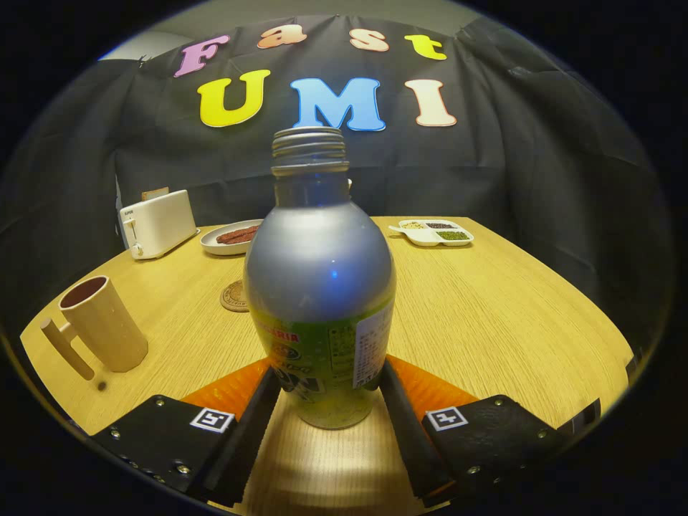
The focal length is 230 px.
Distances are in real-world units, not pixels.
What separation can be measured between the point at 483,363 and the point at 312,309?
18.2 cm

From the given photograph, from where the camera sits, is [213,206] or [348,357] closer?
[348,357]

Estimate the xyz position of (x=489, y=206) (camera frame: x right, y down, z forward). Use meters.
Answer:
(0.477, -0.199, 0.645)

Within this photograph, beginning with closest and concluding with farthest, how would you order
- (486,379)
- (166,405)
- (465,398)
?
(166,405) → (465,398) → (486,379)

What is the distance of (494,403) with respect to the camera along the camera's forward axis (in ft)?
0.212

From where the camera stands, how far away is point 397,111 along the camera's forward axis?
0.612 metres

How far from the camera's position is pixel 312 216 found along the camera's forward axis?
0.080 meters

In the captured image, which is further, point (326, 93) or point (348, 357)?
point (326, 93)

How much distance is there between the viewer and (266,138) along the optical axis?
26.50 inches

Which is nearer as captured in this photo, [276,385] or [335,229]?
[335,229]

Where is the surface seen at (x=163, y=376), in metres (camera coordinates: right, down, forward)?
(-0.175, 0.131, 0.147)

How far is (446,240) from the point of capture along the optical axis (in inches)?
16.24

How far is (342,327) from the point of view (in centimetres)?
8.0

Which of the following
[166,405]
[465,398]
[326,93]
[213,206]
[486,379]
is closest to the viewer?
[166,405]

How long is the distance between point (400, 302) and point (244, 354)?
181 mm

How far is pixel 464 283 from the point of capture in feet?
0.952

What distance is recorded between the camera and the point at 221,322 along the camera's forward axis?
0.226 m

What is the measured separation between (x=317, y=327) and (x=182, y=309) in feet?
0.883

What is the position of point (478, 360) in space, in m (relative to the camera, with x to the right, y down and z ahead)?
(0.122, 0.103, 0.165)

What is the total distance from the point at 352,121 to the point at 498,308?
72.4 centimetres

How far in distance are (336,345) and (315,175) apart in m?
0.072

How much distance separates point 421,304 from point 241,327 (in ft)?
0.662

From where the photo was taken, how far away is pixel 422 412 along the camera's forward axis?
7.6 centimetres
